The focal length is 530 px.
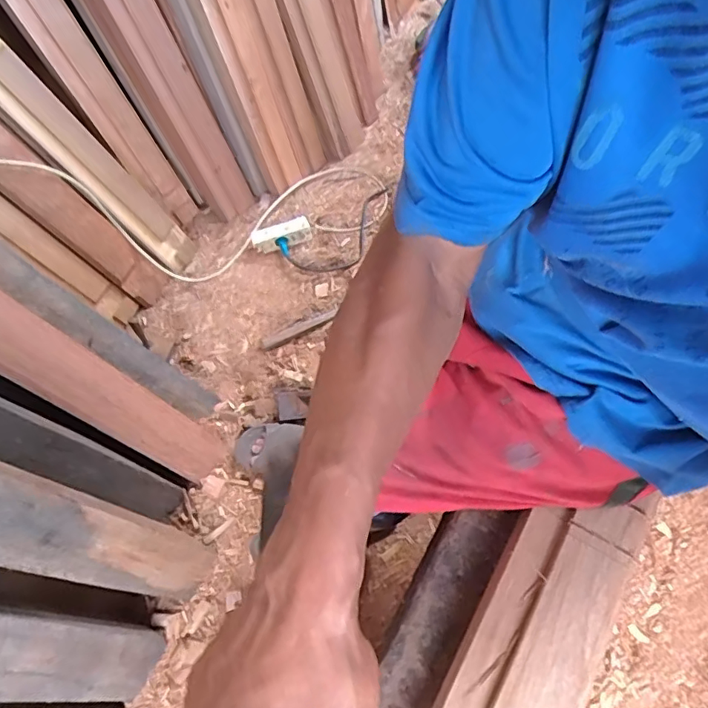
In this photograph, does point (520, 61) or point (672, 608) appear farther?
point (672, 608)

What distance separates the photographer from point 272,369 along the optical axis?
1.238m

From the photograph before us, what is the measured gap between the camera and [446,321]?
34.4cm

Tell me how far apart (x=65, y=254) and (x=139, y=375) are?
1.152 ft

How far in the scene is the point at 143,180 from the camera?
127.1 cm

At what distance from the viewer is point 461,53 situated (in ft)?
0.860

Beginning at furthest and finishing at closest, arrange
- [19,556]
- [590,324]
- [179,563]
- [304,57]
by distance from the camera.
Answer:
[304,57] > [179,563] > [19,556] > [590,324]

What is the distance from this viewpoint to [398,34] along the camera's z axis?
6.397 ft

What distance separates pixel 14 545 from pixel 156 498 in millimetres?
365

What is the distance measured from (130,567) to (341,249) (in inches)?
35.58

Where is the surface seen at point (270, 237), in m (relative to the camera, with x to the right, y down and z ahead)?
(-0.227, -0.317, 1.435)

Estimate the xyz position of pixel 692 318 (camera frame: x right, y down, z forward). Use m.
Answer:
(0.200, -0.021, 0.313)

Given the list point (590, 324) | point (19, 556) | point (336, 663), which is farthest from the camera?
point (19, 556)

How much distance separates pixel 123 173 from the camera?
3.960 ft

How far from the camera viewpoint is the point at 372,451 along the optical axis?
0.916 ft

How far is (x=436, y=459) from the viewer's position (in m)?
0.504

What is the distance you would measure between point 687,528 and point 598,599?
0.423 meters

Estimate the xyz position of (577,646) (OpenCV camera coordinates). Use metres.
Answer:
(0.198, 0.258, 0.467)

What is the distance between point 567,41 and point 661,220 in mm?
109

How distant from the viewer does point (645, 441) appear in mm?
429

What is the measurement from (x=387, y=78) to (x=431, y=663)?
5.837 feet

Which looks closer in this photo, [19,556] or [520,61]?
[520,61]

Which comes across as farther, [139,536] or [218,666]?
[139,536]
